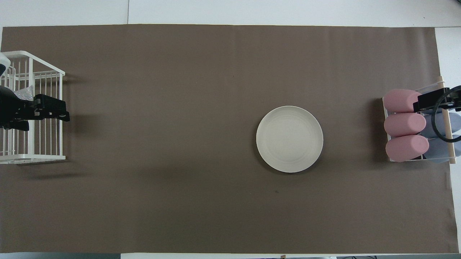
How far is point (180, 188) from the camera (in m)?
0.838
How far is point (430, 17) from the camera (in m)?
0.909
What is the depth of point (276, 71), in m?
0.880
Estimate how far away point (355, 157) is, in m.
0.846
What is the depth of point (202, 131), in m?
0.855
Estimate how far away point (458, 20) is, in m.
0.894
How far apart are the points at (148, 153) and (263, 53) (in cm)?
53.6
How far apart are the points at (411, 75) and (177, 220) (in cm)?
96.2
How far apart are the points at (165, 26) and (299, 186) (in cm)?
73.9
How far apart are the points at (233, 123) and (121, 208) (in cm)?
46.9
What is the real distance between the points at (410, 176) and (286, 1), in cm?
75.4
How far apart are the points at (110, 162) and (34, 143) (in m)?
0.267
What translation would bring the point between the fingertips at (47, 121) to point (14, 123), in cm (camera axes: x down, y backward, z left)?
0.6, 3.1, 4.3
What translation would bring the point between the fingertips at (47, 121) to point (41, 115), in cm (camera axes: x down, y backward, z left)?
-0.9, 6.6, -3.8
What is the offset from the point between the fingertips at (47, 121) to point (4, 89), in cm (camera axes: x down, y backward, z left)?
-4.9, 12.4, -2.2
